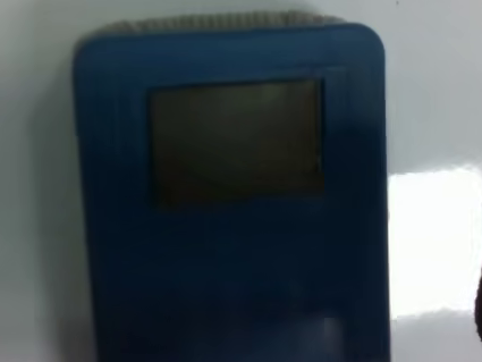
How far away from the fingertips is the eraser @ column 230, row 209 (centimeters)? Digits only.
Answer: 1.5
